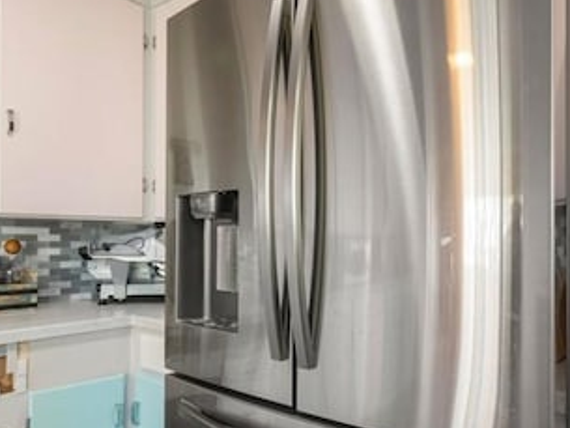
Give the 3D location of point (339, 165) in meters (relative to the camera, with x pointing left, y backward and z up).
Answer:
(-0.10, -0.95, 0.08)

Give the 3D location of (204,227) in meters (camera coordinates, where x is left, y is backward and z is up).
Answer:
(0.21, -1.34, -0.04)

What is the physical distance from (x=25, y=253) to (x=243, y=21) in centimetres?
151

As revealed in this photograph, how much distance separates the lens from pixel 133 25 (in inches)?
85.7

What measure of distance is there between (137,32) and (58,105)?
494mm

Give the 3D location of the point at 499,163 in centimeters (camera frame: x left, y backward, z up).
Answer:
(-32, -78, 7)

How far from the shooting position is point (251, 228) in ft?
3.60

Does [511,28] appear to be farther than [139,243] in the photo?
No

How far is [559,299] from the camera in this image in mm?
749

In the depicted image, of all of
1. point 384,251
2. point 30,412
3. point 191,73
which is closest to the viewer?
point 384,251

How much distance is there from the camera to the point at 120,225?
2431 millimetres

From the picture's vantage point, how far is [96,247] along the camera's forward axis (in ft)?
7.74

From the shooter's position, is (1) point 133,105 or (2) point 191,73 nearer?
(2) point 191,73

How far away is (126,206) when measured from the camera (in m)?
2.12

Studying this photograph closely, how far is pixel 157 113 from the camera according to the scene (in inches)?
87.0

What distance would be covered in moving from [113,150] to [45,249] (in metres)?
0.54

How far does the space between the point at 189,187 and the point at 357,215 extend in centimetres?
51

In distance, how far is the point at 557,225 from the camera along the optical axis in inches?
29.5

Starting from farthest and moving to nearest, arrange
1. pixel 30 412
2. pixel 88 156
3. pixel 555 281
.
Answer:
1. pixel 88 156
2. pixel 30 412
3. pixel 555 281

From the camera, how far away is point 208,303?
4.39 ft

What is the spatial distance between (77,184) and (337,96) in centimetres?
133

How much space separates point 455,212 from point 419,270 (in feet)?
0.36
